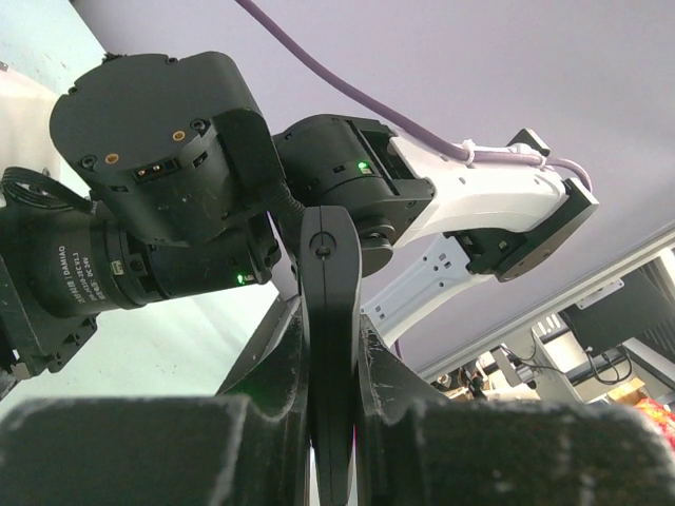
[INFO] the spot at pixel (522, 384) camera depth: 103.9 centimetres
[INFO] nearer to lens (the spot at pixel (184, 164) / the spot at pixel (438, 121)): the spot at pixel (184, 164)
[INFO] viewer distance to the spot at pixel (555, 382): 98.8 centimetres
[INFO] camera depth of the spot at pixel (479, 258): 41.0 centimetres
